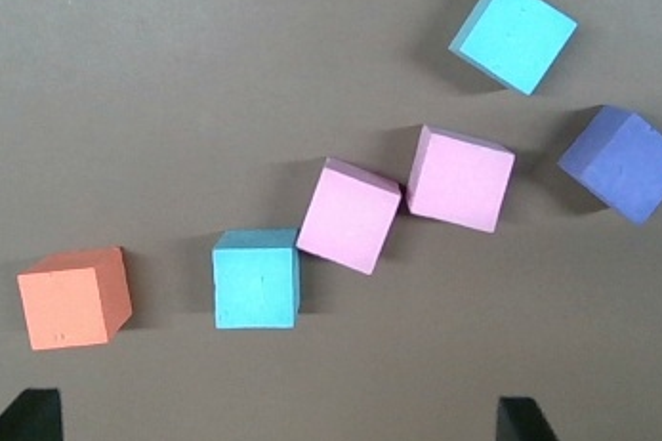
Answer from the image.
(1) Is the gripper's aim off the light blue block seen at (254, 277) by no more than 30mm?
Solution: Nope.
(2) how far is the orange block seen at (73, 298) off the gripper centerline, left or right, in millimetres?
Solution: 178mm to the left.
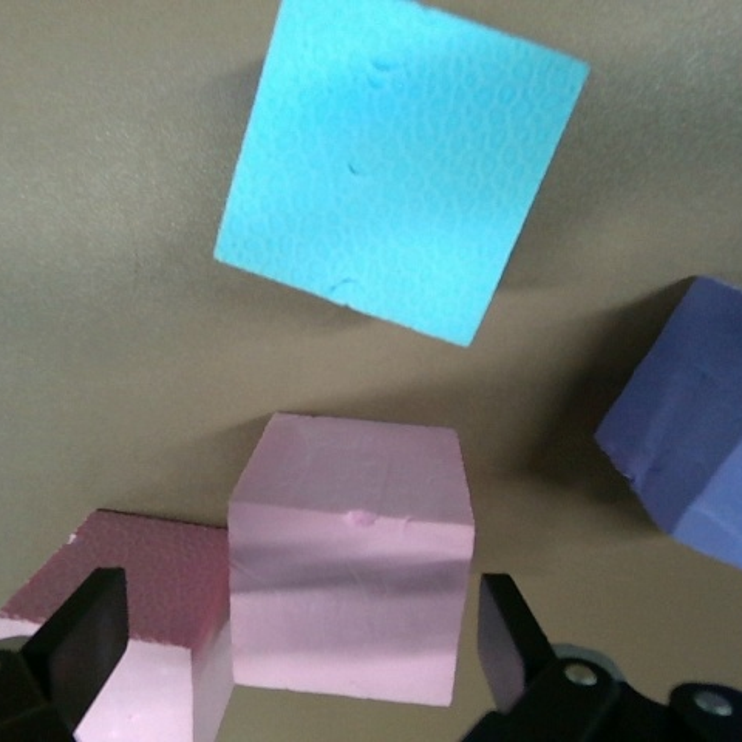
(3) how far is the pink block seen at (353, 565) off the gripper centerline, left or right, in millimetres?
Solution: 13mm to the right.
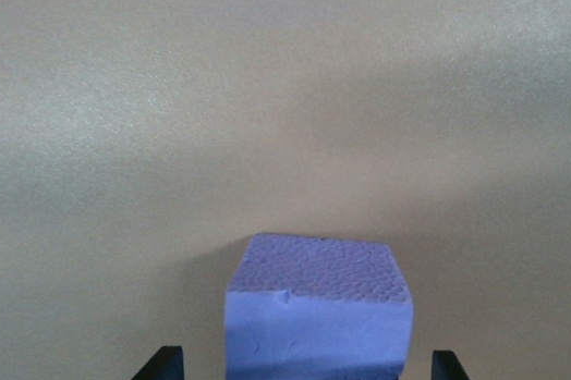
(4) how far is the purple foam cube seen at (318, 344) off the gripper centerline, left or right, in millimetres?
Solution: 5mm to the right.
